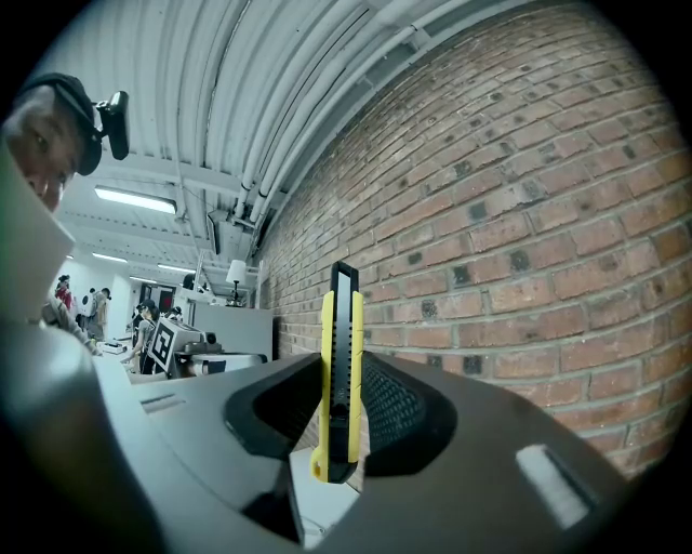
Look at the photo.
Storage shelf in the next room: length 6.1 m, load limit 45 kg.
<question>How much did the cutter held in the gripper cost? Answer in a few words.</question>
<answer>Can't tell from the photo.</answer>
<question>Which object has the greater depth, point x=280, y=291 or point x=421, y=306? Tell me briefly.</question>
<answer>Point x=280, y=291, by depth.</answer>
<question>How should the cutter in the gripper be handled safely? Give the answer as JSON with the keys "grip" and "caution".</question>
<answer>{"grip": "hold it by the handle", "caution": "keep the blade retracted when not cutting and keep fingers away from the tip"}</answer>
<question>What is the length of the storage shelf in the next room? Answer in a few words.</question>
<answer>6.1 m</answer>
<question>Seen from the camera, which is farther off, the utility knife located at x=338, y=356 or point x=225, y=200? Answer in a sentence.</question>
<answer>That would be point x=225, y=200.</answer>
<question>Point x=371, y=194 or point x=423, y=234: which one is farther away from the camera? Answer in a sentence.</question>
<answer>It would be point x=371, y=194.</answer>
<question>what is distance between point x=221, y=240 and the utility knife located at x=338, y=356
No need to be exact. Tell me briefly.</question>
<answer>2838mm or so.</answer>
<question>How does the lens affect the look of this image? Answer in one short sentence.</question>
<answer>The wide-angle lens curves straight lines and leaves the corners dark.</answer>
